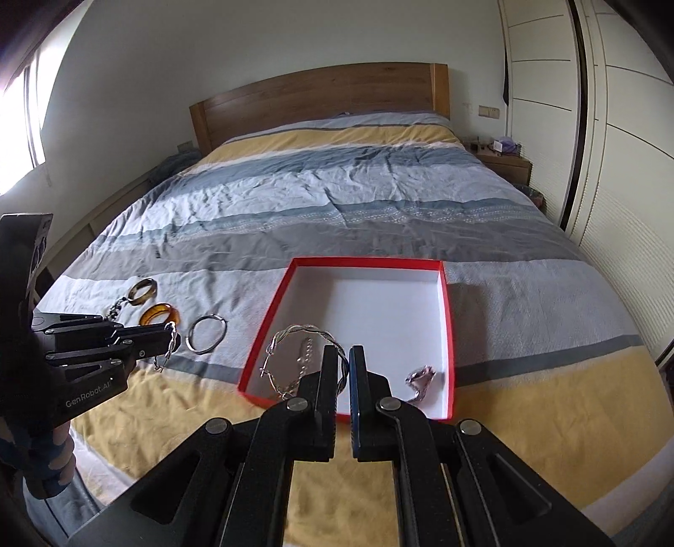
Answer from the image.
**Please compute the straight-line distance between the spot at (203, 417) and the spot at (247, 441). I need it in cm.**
24.2 centimetres

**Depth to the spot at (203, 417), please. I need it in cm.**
23.5 centimetres

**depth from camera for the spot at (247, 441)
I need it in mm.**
60 millimetres

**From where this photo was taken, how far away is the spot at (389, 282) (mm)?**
354 millimetres

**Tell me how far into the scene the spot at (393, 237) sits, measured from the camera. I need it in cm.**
44.8 centimetres

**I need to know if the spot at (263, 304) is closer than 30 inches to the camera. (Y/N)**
Y

